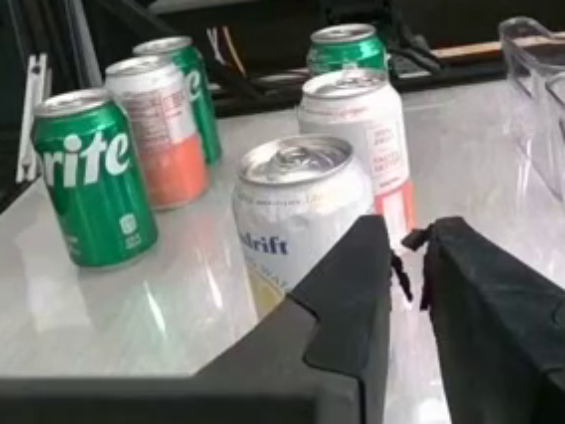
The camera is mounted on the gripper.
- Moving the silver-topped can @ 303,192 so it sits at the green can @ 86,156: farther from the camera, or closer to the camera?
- Farther.
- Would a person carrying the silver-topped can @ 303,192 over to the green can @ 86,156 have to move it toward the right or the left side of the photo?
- Left.
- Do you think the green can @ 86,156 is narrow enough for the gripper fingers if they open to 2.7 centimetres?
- No.
